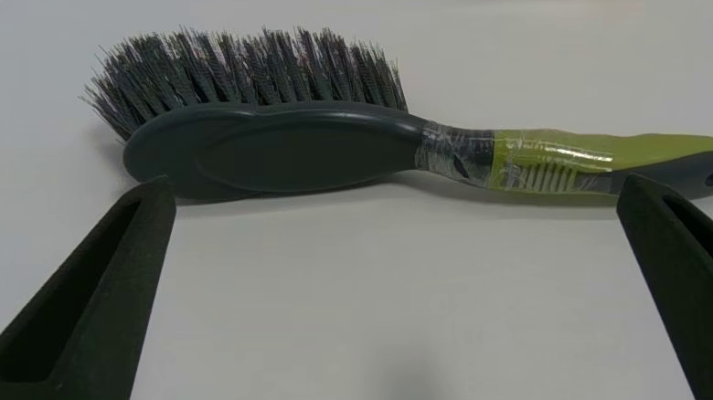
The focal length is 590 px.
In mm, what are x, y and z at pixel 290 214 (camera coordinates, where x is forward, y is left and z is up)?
(265, 30, -6)

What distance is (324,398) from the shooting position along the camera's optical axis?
0.195 metres

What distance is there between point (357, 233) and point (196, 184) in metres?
0.076

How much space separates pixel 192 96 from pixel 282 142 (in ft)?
0.143

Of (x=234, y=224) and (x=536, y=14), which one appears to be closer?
(x=234, y=224)

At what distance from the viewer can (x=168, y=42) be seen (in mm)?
279

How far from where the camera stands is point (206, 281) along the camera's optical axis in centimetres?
23.8

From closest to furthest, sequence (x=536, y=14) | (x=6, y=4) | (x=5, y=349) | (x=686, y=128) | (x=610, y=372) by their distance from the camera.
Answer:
1. (x=5, y=349)
2. (x=610, y=372)
3. (x=686, y=128)
4. (x=536, y=14)
5. (x=6, y=4)

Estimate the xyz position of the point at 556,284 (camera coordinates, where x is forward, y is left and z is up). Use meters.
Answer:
(0.226, -0.077, -0.033)

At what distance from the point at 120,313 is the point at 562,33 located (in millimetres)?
353

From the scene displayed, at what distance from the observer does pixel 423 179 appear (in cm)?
27.7

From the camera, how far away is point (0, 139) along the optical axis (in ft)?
1.058

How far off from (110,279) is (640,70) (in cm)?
33.0

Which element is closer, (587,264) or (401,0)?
(587,264)

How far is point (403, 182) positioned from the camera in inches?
10.91

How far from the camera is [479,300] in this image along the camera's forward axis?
0.729 feet

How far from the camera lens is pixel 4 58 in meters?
0.392

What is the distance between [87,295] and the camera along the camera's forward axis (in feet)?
0.298

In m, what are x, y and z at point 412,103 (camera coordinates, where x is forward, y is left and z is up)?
(0.324, -0.031, 0.052)

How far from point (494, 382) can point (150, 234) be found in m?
0.135

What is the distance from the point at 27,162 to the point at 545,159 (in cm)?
25.6

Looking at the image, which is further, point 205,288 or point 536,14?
point 536,14

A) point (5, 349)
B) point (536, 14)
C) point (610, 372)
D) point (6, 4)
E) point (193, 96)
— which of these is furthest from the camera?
point (6, 4)
